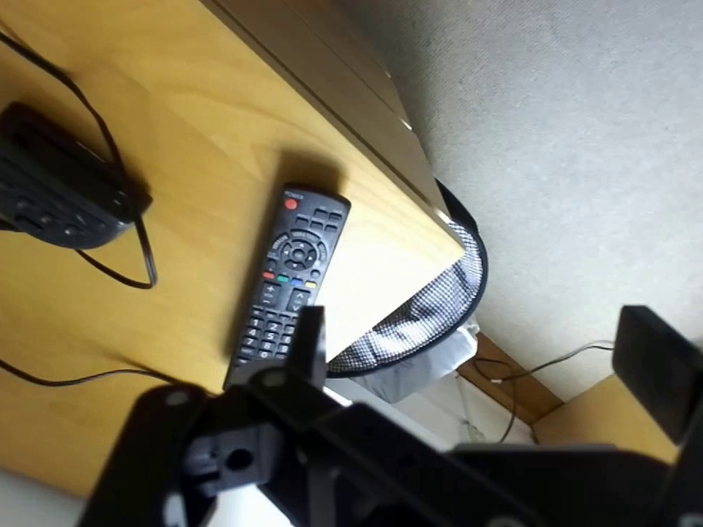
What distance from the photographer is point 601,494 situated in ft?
0.272

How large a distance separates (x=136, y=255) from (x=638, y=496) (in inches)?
15.36

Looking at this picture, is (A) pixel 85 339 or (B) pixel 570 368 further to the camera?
(B) pixel 570 368

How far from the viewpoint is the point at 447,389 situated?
143.6cm

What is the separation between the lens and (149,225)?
0.397 m

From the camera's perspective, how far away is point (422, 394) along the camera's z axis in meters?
1.330

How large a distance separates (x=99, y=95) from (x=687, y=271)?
146.8 cm

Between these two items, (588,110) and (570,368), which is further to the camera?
(570,368)

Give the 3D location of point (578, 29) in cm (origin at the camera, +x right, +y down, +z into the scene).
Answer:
(43.8, -45.3, 103.1)

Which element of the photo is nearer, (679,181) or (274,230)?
(274,230)

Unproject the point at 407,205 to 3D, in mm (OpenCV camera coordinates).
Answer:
(42, -43, 399)

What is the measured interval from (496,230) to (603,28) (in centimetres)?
47.5

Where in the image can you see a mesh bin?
[419, 321]

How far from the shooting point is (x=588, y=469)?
0.089m

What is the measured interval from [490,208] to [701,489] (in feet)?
4.002

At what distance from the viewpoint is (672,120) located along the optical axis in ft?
3.736

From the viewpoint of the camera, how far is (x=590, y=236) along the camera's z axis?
1302mm

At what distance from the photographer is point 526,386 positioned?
1594mm
